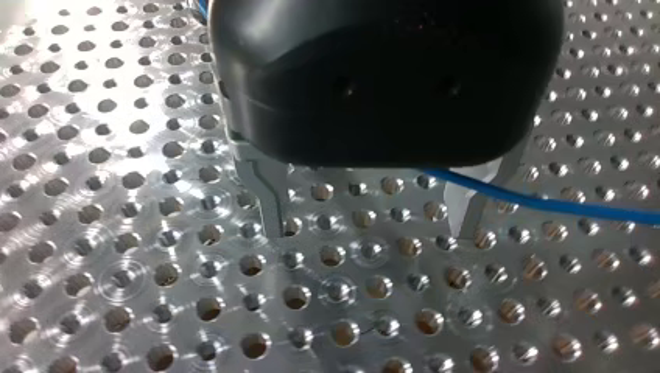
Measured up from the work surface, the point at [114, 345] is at 0.000m.
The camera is 0.150m above the work surface.
